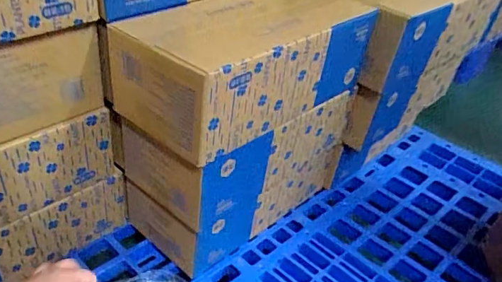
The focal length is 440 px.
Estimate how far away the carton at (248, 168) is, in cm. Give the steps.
Edge pixels: (117, 154), (346, 126)
Actual size ≈ 35.7 cm
Size in pixels = √((346 − 117)² + (154 − 126)²) = 231 px
Depth = focal length × actual size ÷ size in pixels = 440 × 35.7 ÷ 231 = 68.0 cm
